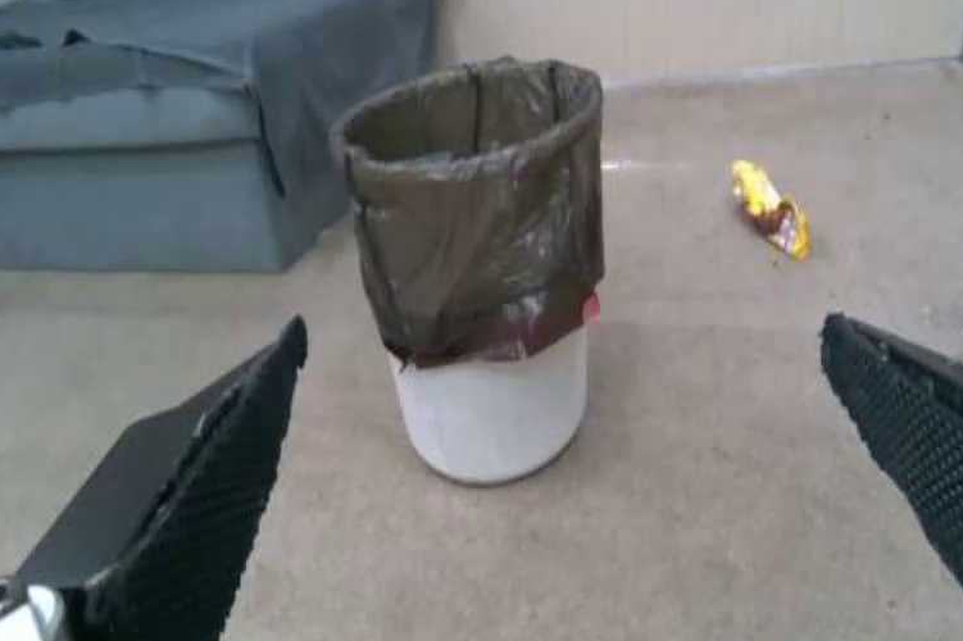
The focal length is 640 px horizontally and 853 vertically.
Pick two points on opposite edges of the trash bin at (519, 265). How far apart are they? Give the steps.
Real size ≈ 20.6 cm
Edges: (368, 300), (602, 246)
Size in pixels = √((602 - 368)² + (300 - 246)²) = 240 px
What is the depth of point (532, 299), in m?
0.519
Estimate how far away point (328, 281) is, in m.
0.985
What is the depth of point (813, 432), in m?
0.602
